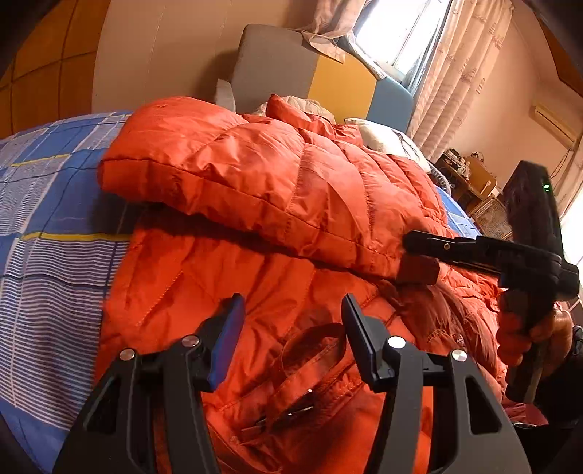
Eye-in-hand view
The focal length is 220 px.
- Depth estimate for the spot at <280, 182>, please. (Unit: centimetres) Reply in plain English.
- The z-distance from the camera to the spot at <280, 182> is 13.6 cm.
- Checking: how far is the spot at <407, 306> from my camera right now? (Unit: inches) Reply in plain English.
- The spot at <407, 306> has a depth from the camera of 5.9 in.
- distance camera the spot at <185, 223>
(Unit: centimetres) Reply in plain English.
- The estimated depth of the spot at <185, 223> from the camera is 13.9 cm.
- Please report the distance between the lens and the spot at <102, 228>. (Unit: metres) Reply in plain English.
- In this image, the depth of the spot at <102, 228> is roughly 0.141 m.
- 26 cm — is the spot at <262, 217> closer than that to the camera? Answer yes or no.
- Yes.
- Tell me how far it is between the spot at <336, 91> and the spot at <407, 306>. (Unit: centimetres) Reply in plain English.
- Going straight from the spot at <336, 91> to the spot at <407, 306> covers 117.6 cm.
